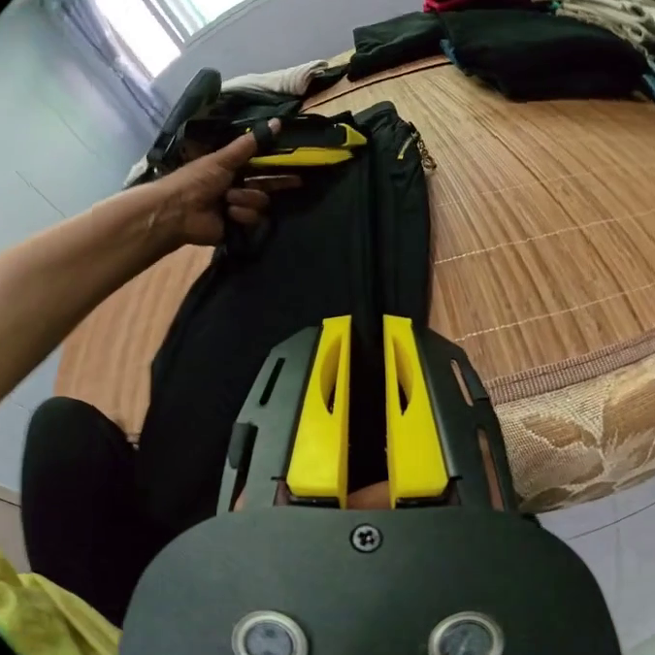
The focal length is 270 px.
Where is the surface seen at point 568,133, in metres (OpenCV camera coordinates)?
(0.274, -0.243, 0.191)

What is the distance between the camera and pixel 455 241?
20.1 cm

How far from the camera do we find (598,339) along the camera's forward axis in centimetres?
11.5

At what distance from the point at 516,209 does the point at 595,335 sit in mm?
129

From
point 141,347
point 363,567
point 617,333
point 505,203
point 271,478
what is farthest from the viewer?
point 141,347

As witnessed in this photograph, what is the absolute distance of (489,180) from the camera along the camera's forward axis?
21.4 centimetres

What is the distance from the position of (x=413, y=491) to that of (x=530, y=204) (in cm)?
24.8

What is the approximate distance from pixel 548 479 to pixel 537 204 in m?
0.22

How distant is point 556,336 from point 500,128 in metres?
0.29

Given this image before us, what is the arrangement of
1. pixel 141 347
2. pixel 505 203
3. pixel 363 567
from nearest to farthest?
pixel 363 567, pixel 505 203, pixel 141 347

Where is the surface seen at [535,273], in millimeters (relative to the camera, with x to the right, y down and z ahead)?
(147, -41, 155)

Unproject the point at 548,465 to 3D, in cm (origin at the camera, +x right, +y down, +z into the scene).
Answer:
(12.7, 8.2, 11.2)

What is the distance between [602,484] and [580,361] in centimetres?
8.9

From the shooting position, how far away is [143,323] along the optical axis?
0.43m

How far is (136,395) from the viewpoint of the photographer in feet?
1.14

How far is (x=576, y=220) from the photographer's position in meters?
0.15

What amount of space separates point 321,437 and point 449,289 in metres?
0.16

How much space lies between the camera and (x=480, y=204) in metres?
0.21

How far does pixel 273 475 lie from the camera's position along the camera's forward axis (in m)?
0.06

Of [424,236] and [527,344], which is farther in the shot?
[424,236]

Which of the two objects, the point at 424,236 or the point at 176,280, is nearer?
the point at 424,236

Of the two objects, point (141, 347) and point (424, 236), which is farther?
point (141, 347)

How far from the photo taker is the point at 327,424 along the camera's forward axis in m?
0.07
